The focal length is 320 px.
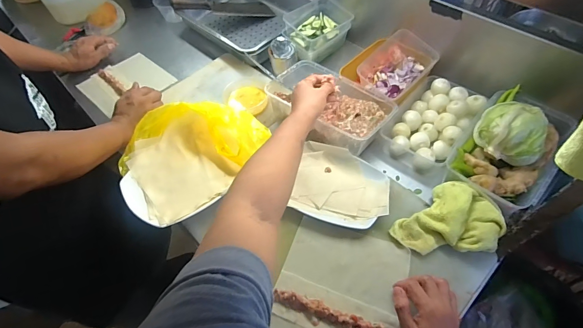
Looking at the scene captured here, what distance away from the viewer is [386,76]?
778 mm

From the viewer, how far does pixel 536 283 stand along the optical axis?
2.794 ft

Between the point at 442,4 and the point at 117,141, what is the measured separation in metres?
0.748

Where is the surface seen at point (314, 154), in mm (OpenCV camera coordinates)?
(48, -20, 681)

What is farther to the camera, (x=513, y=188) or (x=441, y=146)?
(x=441, y=146)

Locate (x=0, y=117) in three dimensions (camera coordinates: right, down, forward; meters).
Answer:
(-0.463, -0.074, 0.515)

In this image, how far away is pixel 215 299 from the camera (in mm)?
228

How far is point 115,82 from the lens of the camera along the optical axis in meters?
0.897

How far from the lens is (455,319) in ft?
1.557

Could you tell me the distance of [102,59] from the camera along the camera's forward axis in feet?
3.120

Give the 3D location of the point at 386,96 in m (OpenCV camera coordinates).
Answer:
(0.208, -0.148, 0.710)

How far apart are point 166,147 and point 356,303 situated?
0.500 m

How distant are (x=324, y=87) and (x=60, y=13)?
103.8 centimetres

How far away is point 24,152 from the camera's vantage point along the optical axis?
1.573 ft

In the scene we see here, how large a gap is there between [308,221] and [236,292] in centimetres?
37.1

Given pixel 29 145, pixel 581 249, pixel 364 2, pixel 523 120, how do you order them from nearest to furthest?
pixel 29 145, pixel 523 120, pixel 581 249, pixel 364 2

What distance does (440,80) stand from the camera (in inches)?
29.31

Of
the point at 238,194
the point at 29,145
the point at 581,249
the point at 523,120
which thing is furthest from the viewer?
the point at 581,249

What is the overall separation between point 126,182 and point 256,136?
0.281 m

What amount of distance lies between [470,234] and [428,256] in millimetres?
78

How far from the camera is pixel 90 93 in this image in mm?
876

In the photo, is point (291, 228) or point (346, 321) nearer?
point (346, 321)
